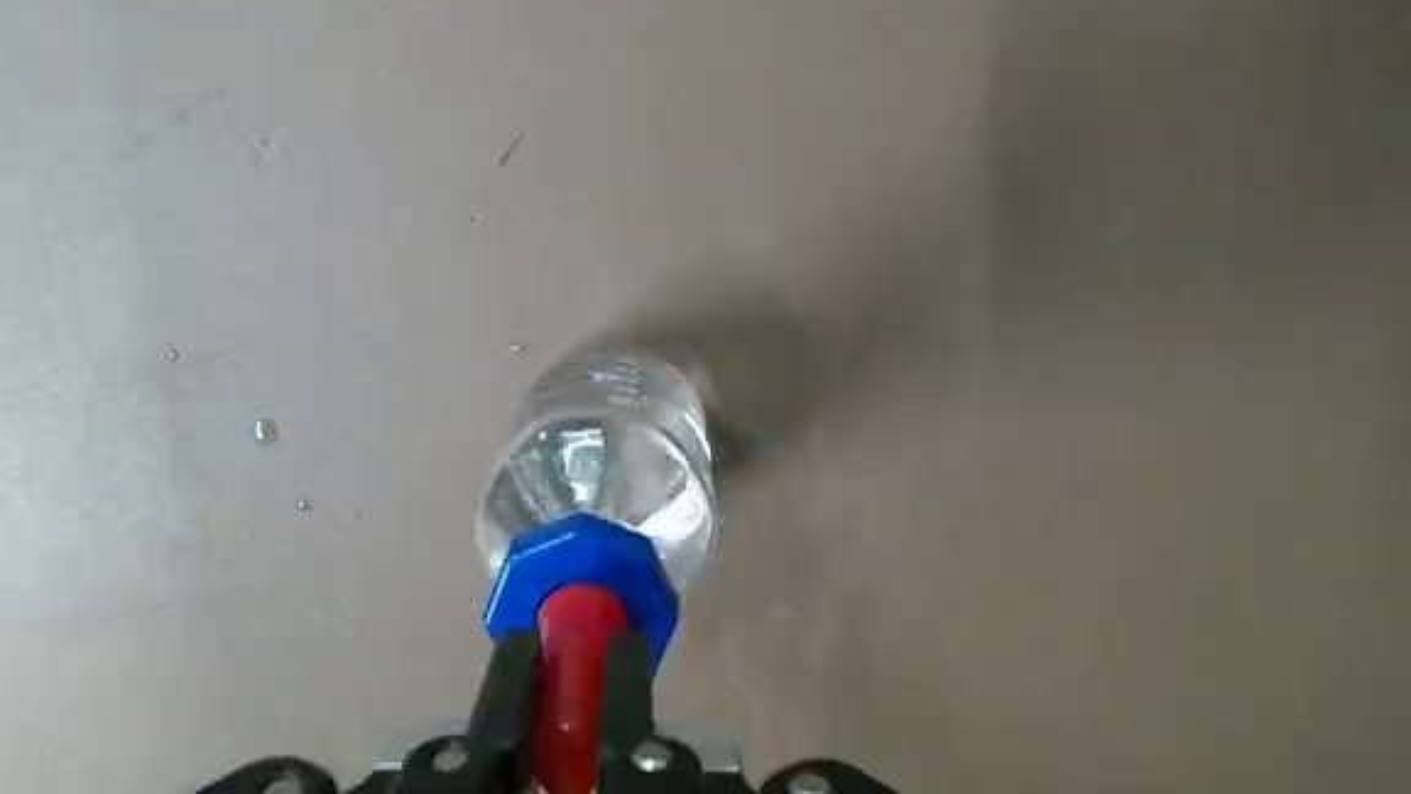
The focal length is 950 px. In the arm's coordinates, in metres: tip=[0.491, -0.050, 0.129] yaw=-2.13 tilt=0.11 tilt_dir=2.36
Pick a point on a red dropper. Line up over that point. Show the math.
Red dropper: at (581, 613)
Spot straight below the gripper: (578, 679)
Offset right in the picture: about 0.000 m
Offset up in the picture: about 0.008 m
Picture right, in the arm's axes = (cos(yaw), sin(yaw)) = (cos(-2.13), sin(-2.13)) = (-0.531, -0.848)
Picture up, in the arm's axes = (-sin(yaw), cos(yaw)) = (0.848, -0.531)
Move = offset right * picture right + offset up * picture up = 0.000 * (-0.531, -0.848) + 0.008 * (0.848, -0.531) = (0.007, -0.004) m
New position = tip + move = (0.491, -0.050) + (0.007, -0.004) = (0.498, -0.054) m
Distance to move = sqrt(0.007^2 + (-0.004)^2) = 0.008 m
Lined up before moving (within 0.02 m)? 0.008 < 0.02, so yes
